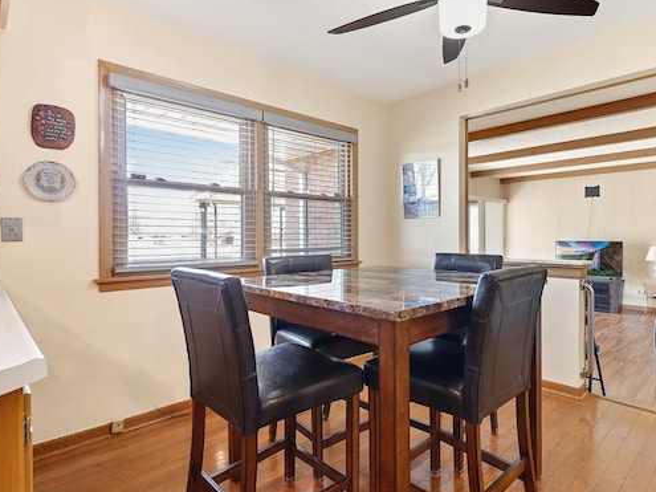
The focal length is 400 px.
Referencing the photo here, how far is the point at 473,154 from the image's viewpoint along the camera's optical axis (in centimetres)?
592

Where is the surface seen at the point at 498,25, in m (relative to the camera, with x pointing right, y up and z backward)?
(1.10, 1.41, -2.40)

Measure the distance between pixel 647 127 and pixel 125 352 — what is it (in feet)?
18.9

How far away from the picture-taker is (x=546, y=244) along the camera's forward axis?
750cm

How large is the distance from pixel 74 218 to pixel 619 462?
10.1ft

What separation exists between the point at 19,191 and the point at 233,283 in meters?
1.63

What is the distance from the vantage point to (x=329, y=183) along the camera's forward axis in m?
3.60

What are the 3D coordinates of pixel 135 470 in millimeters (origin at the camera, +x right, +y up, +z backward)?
(-916, -1078, -2033)

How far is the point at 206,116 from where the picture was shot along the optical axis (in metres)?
2.78

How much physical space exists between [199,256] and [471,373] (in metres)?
2.08

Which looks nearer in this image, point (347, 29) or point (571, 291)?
point (347, 29)

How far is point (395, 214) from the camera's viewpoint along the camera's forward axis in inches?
154

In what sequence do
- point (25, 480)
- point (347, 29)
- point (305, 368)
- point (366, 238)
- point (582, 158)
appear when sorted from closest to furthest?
1. point (25, 480)
2. point (305, 368)
3. point (347, 29)
4. point (366, 238)
5. point (582, 158)

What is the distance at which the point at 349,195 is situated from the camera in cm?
370

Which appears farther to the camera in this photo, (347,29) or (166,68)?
(166,68)

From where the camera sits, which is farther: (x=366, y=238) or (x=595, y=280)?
(x=595, y=280)

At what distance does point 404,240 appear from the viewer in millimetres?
3811

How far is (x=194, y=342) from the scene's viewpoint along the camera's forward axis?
1.46 m

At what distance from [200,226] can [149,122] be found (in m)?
0.72

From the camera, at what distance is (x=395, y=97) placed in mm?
3735

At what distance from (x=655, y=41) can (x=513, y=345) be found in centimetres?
229

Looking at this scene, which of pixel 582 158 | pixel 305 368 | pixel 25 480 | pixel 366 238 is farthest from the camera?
pixel 582 158

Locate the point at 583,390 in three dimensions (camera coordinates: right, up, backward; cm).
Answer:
(175, -99, -259)
